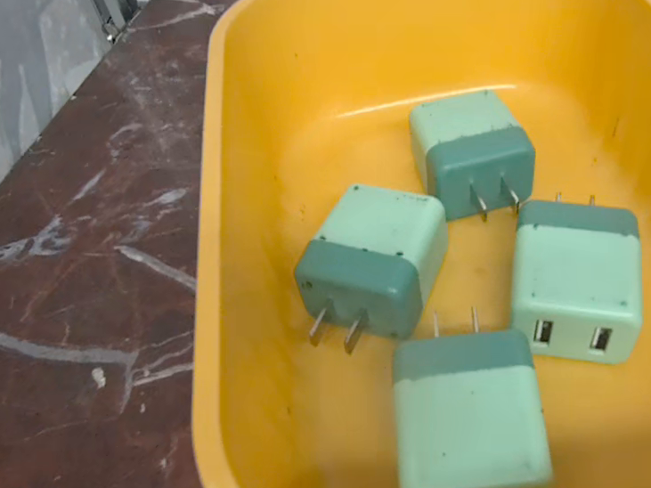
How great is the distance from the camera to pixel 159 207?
28.7 centimetres

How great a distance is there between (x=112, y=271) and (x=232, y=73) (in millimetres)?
91

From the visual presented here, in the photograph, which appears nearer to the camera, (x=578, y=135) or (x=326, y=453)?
(x=326, y=453)

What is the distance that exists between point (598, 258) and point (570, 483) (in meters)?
0.07

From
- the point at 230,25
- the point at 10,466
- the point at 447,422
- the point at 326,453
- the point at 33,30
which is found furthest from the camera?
the point at 33,30

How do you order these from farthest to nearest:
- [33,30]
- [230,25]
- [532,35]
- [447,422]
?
[33,30] → [532,35] → [230,25] → [447,422]

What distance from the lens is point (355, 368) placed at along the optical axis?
203mm

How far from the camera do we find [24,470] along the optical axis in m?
0.21

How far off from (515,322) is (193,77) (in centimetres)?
24.7

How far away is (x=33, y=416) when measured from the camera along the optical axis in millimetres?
221

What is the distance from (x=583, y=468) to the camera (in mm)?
162

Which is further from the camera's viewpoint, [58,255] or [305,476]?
[58,255]

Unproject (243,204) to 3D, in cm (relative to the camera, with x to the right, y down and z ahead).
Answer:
(-2.4, -1.1, 19.8)

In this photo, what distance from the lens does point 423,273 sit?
0.20 m

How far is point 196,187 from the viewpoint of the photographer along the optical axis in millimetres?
291

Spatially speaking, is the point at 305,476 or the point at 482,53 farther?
the point at 482,53

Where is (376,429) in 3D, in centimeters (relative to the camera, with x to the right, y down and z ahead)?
(1.7, 5.5, 18.5)

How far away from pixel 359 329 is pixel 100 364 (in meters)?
0.10

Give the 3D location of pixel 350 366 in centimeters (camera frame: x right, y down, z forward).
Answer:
(1.0, 4.0, 20.3)

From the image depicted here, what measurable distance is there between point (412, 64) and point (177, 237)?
0.13m

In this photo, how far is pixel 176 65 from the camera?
371 mm

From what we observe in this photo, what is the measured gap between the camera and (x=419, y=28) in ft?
0.91

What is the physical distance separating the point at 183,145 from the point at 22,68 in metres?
0.17
